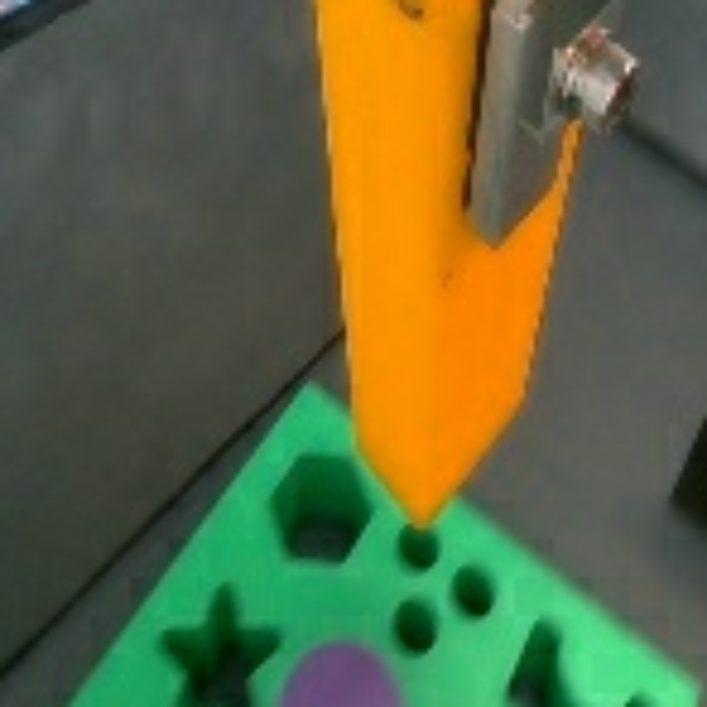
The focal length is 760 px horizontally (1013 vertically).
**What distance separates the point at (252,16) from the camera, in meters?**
0.470 m

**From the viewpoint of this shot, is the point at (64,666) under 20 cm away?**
no

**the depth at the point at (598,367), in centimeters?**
50.4 cm

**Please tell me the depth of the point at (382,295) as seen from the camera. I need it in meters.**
0.172 m

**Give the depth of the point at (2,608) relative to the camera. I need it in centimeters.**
39.9 cm

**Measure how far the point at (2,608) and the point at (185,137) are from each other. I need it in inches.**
8.5 in

